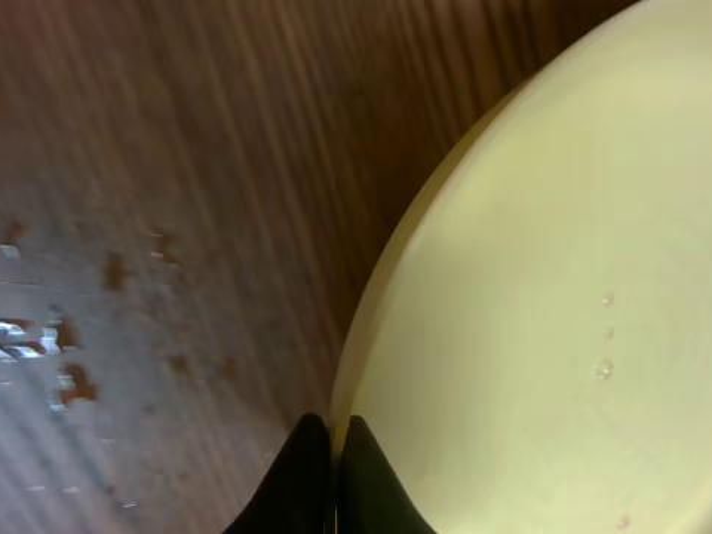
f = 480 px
**Question:** Distance of the point at 85,396 from the lens?
**Answer:** 13.1 cm

**Question:** How far back from the lens is the point at 85,236?
**Answer:** 12.3 cm

**Question:** Please tell me the depth of the point at 20,269 as seen from the camera.
**Answer:** 12.2 cm

**Question:** I'd like to know the distance between the point at 85,236 and the point at 20,269.
**Answer:** 1.9 cm

